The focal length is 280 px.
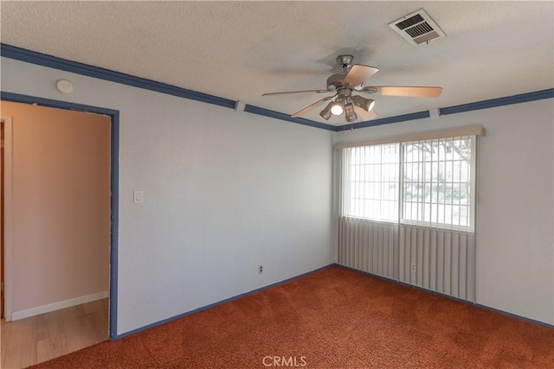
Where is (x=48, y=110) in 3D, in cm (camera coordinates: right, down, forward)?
(-240, -78, 294)

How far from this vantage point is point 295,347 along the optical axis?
7.82ft

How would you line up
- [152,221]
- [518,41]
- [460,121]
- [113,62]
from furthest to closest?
[460,121]
[152,221]
[113,62]
[518,41]

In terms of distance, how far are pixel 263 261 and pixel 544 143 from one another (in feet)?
10.7

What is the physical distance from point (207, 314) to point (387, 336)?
178cm

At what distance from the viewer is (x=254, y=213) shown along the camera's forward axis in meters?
3.50

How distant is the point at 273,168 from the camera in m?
3.71

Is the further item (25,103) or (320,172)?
(320,172)

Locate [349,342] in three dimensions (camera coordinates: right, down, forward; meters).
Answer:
(0.64, 1.40, 2.46)

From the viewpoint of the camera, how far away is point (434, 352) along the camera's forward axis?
2.33 metres

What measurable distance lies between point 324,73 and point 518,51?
1.34 metres

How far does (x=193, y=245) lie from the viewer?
2.96 meters

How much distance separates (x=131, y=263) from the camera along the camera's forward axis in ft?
8.30

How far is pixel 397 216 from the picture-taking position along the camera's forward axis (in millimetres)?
3865

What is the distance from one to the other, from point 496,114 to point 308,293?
2.96 meters

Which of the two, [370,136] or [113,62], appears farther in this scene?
[370,136]

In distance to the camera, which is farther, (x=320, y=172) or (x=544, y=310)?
(x=320, y=172)

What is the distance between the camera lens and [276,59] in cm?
209

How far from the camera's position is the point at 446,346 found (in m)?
2.41

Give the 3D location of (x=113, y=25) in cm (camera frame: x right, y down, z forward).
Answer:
(-97, -95, 167)

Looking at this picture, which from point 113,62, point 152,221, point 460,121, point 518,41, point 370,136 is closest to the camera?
point 518,41

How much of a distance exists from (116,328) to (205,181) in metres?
1.55

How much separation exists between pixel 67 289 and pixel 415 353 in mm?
3579
